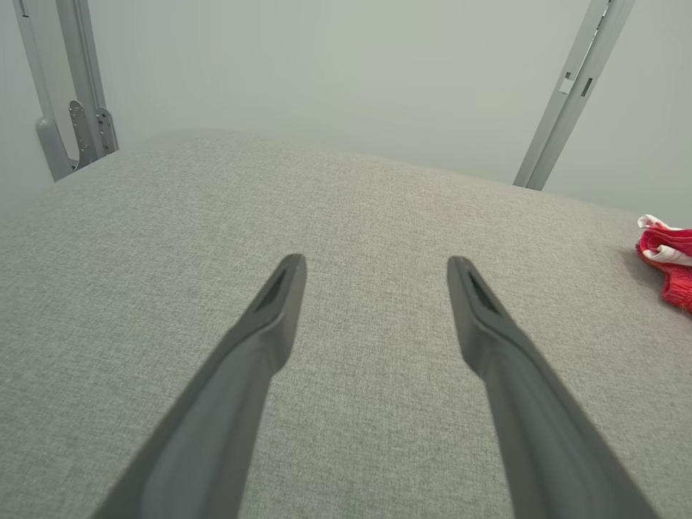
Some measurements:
From where this photo was taken, how far away is point (655,356)?
Answer: Roughly 0.239 m
Please verify whether the lens is less than 0.58 m from point (83,185).
Answer: Yes
Point (316,406): more than 0.4 m from the lens or not?
Answer: No
Would you say point (340,171) or point (401,482) is farther from the camera?
Answer: Point (340,171)
Point (406,333) and point (488,197): how much farther off is the second one?
Answer: Roughly 0.182 m
